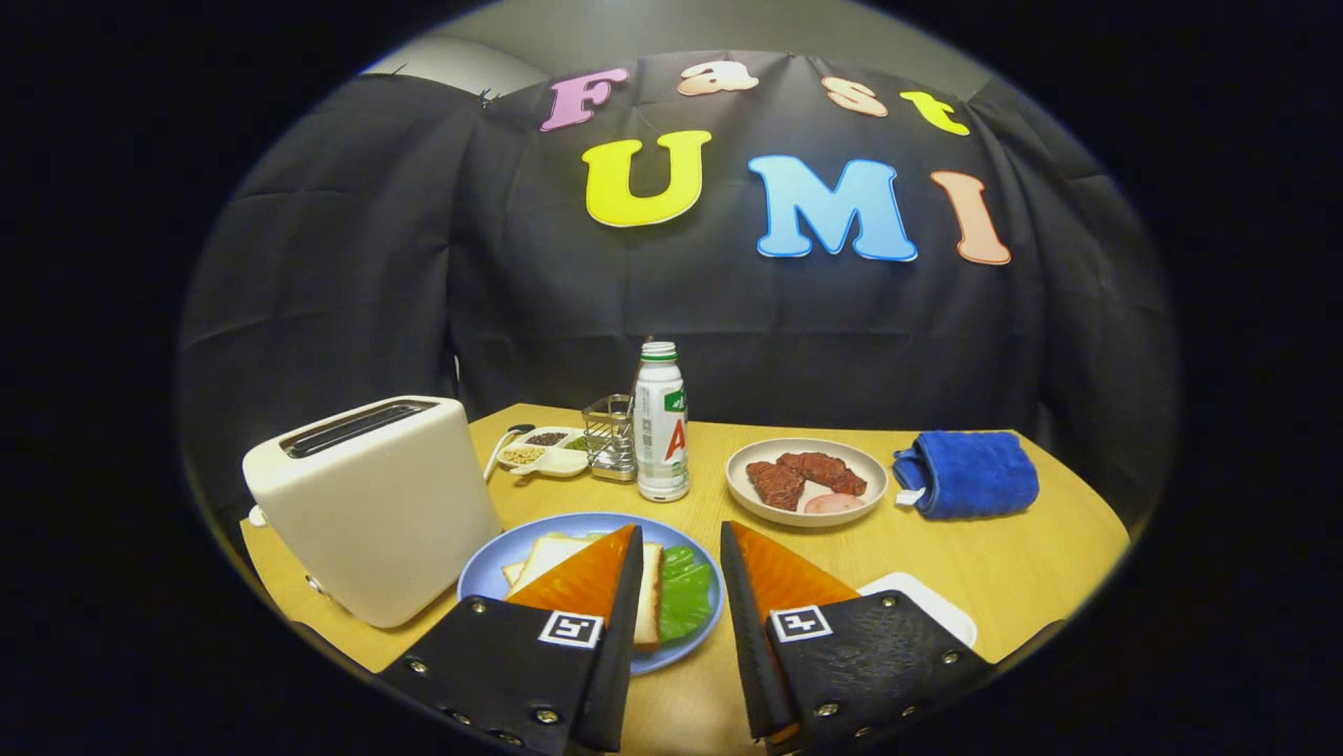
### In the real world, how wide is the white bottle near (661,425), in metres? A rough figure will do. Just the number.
0.06

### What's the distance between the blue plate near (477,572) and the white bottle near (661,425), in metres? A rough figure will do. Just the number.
0.26

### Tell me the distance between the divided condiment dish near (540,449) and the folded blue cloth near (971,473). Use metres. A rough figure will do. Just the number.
0.60

